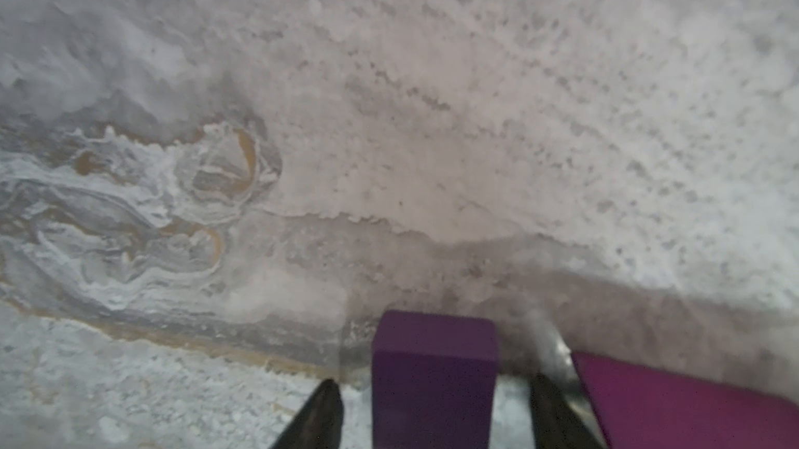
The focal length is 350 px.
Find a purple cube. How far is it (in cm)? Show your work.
Pixel: (434, 420)
Endpoints: (371, 381), (493, 394)
Apparent size = sqrt((493 - 371)^2 + (394 - 381)^2) = 123 px
Physical size: about 2.8 cm
Depth = focal length * physical size / apparent size = 350 * 2.8 / 123 = 8.0 cm
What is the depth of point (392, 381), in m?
0.080
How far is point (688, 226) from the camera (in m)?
0.079
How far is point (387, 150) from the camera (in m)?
0.081
